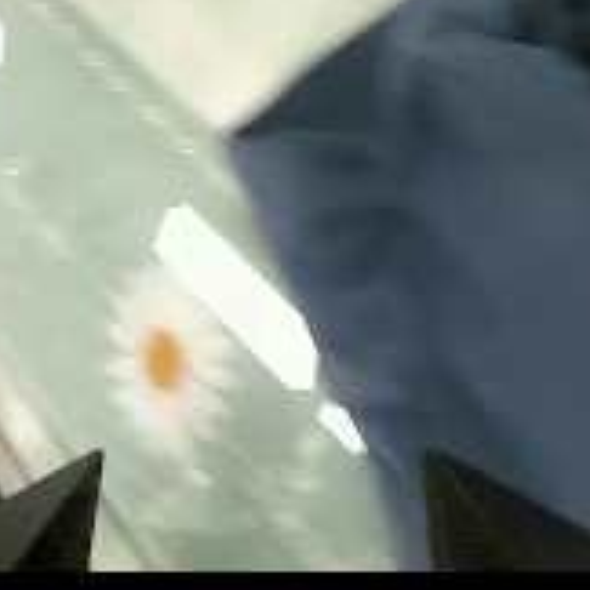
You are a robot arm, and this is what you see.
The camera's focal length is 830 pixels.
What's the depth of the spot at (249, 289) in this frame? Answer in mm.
414 millimeters.
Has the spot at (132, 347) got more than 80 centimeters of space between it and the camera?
No.
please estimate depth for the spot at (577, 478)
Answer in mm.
309 millimeters.
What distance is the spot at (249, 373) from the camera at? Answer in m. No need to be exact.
0.43 meters.
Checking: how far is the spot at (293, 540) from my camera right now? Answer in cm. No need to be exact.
43 centimeters.
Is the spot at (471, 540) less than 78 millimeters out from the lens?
No.
